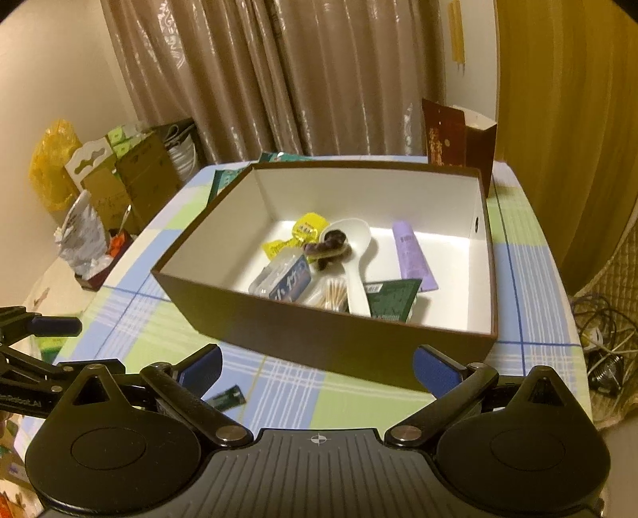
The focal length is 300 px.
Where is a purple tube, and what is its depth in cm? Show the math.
Pixel: (410, 255)
Opposite edges: (398, 263), (423, 252)
Apparent size = √((423 - 398)² + (263 - 252)²) = 27 px
True size ≈ 3.6 cm
Distance from the camera = focal length · true size / apparent size = 300 · 3.6 / 27 = 40.0 cm
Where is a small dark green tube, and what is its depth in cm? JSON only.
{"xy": [227, 398], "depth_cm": 29.3}
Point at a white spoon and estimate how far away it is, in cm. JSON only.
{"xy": [356, 274], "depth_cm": 35.5}
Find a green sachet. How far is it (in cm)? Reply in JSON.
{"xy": [393, 299], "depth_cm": 31.8}
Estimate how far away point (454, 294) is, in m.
0.340
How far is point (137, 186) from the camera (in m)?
1.085
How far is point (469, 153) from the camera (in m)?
0.387
